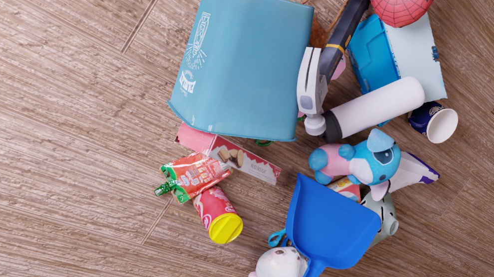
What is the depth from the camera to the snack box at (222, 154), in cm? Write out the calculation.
Edges: (178, 130), (279, 175)
Physical size across the view ≈ 19.9 cm
Size in the image = √((279 − 178)² + (175 − 130)²) = 111 px
Focal length ≈ 460 px
Depth = focal length × physical size / size in the image = 460 × 19.9 / 111 = 82.5 cm
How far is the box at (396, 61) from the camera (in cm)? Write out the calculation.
Edges: (349, 57), (438, 57)
Physical size across the view ≈ 19.0 cm
Size in the image = 438 − 349 = 89 px
Depth = focal length × physical size / size in the image = 460 × 19.0 / 89 = 98.2 cm
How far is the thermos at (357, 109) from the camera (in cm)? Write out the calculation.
Edges: (309, 134), (423, 88)
Physical size across the view ≈ 25.3 cm
Size in the image = √((423 − 309)² + (134 − 88)²) = 123 px
Depth = focal length × physical size / size in the image = 460 × 25.3 / 123 = 94.6 cm
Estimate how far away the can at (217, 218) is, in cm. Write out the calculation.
Edges: (203, 192), (232, 240)
Physical size across the view ≈ 11.2 cm
Size in the image = √((232 − 203)² + (240 − 192)²) = 56 px
Depth = focal length × physical size / size in the image = 460 × 11.2 / 56 = 92.0 cm
